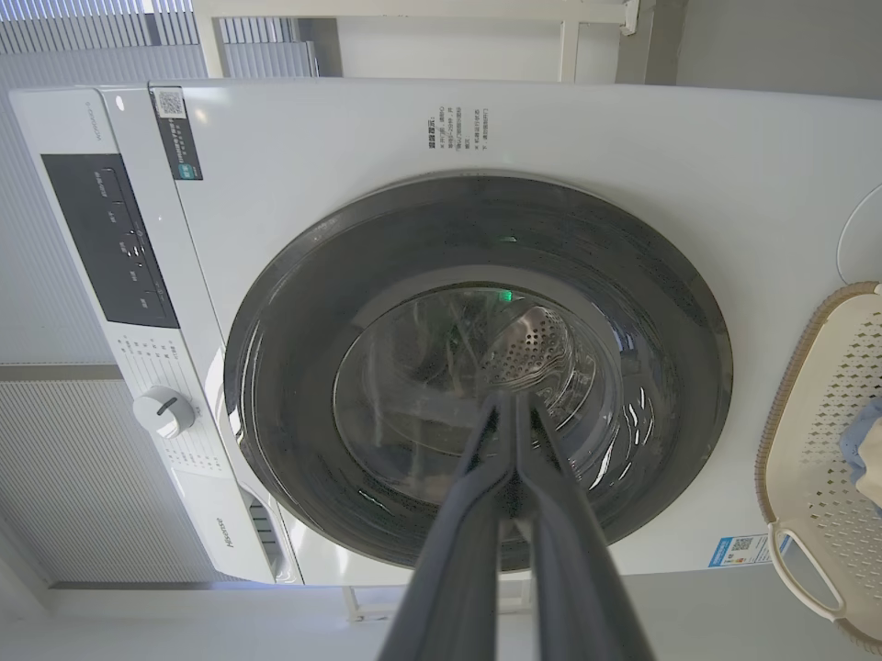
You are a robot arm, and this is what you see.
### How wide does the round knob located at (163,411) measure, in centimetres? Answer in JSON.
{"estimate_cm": 5.1}

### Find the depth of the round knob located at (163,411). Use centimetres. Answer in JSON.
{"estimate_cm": 42.9}

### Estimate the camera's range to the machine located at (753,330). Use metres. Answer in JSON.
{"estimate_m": 0.436}

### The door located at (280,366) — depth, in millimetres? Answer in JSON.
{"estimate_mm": 385}

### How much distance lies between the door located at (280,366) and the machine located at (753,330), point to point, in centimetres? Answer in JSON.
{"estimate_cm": 43.8}

